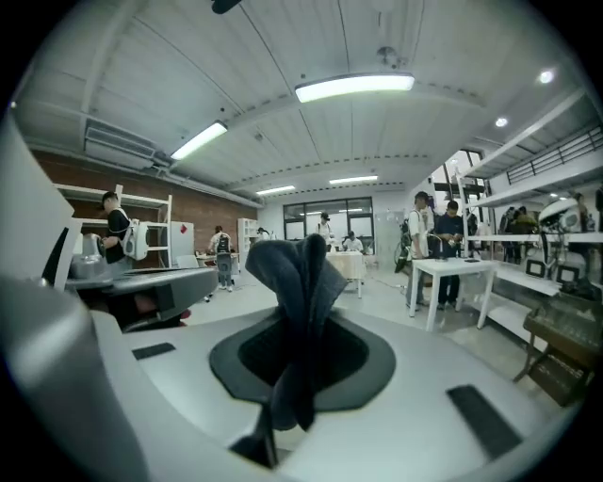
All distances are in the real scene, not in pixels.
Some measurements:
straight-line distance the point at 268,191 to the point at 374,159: 2.97 meters
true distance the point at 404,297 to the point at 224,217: 5.18 meters
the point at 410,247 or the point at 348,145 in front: the point at 410,247
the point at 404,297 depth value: 2.16 meters
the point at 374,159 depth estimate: 2.93 meters
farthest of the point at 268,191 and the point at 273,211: the point at 273,211
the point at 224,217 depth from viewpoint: 4.23 meters
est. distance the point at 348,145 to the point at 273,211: 3.74 meters
